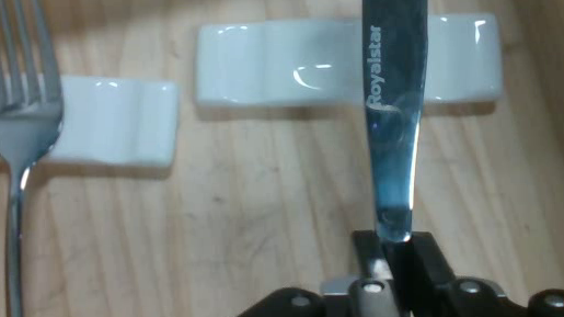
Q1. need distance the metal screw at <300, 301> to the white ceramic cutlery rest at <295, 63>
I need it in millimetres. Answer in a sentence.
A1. The real-world distance between the metal screw at <300, 301> and the white ceramic cutlery rest at <295, 63> is approximately 134 millimeters.

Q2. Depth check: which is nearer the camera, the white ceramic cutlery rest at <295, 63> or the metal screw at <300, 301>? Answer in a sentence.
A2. Comparing the white ceramic cutlery rest at <295, 63> with the metal screw at <300, 301>, the nearer to the camera is the metal screw.

